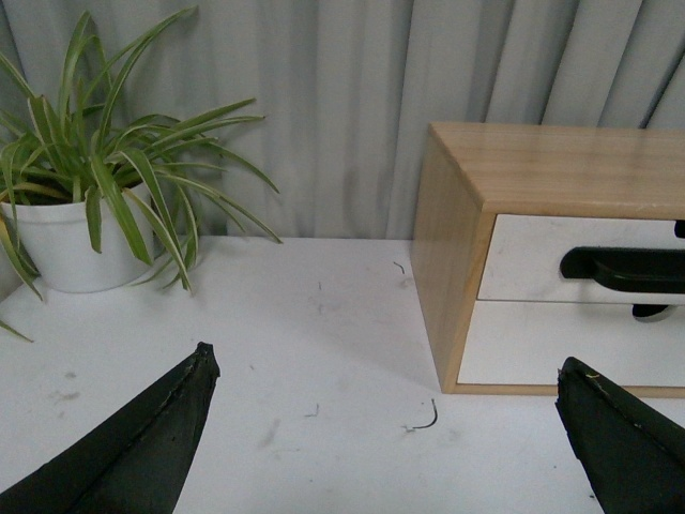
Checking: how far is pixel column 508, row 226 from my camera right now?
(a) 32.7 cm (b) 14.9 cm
a

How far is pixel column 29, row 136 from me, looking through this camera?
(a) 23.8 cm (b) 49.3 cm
b

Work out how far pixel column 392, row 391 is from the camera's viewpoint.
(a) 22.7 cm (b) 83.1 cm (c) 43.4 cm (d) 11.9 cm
c

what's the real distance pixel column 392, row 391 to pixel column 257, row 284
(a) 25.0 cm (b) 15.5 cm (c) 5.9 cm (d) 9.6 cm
a

